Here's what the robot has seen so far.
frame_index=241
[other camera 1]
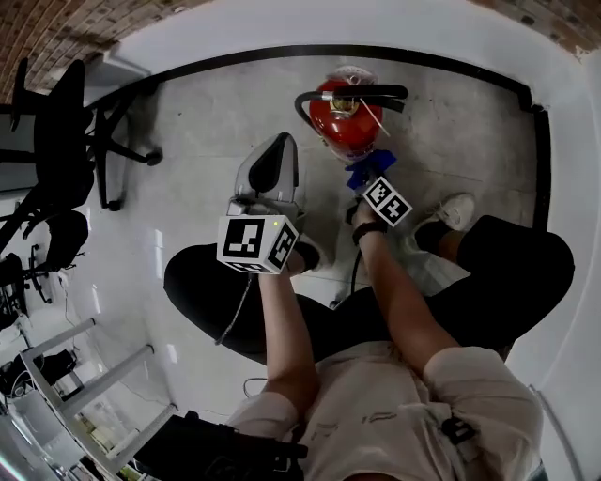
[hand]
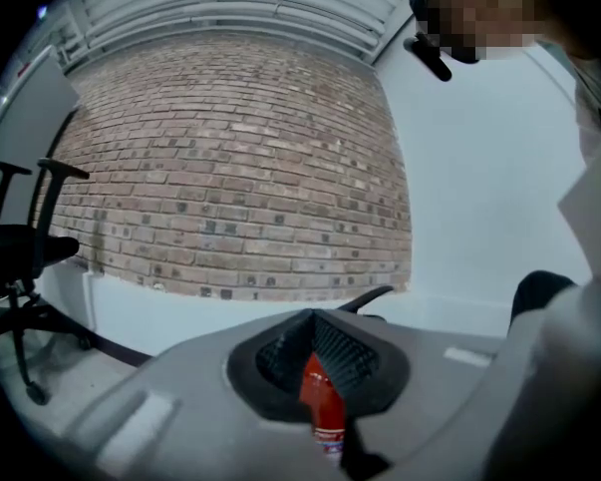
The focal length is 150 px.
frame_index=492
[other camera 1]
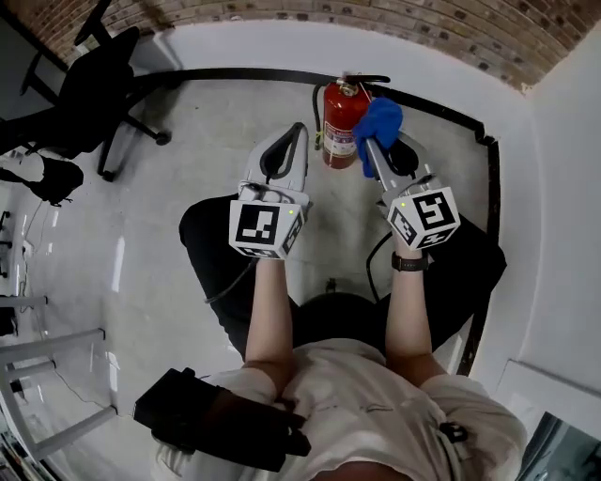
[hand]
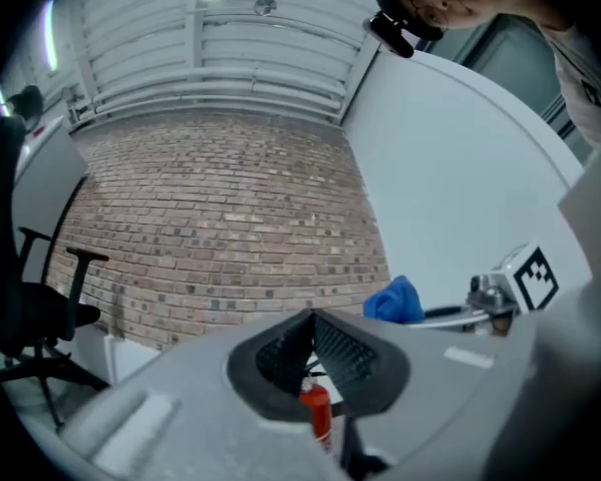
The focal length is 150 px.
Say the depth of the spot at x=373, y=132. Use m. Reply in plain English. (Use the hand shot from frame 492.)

From the lens, the spot at x=373, y=132 is about 1.153 m away.

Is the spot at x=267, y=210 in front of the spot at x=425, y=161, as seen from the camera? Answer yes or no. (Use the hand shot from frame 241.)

Yes

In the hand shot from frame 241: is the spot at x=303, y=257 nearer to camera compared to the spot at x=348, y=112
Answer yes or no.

Yes

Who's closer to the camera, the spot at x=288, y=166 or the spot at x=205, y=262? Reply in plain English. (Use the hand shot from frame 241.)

Of the spot at x=288, y=166 and the spot at x=205, y=262, the shallower in depth is the spot at x=205, y=262.

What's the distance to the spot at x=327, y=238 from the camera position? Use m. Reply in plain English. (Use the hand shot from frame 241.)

The spot at x=327, y=238 sits 0.608 m from the camera.

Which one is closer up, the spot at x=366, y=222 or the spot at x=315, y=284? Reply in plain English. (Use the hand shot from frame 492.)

Out of the spot at x=366, y=222 and the spot at x=315, y=284, closest to the camera is the spot at x=315, y=284.

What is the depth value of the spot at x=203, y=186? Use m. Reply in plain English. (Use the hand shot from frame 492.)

The spot at x=203, y=186 is at a depth of 0.785 m.

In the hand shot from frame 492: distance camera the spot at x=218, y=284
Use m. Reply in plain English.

Relative to the camera, the spot at x=218, y=284 sits at a depth of 0.643 m.

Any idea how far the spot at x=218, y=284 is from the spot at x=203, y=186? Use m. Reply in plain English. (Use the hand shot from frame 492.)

The distance from the spot at x=218, y=284 to the spot at x=203, y=186 is 0.588 m.

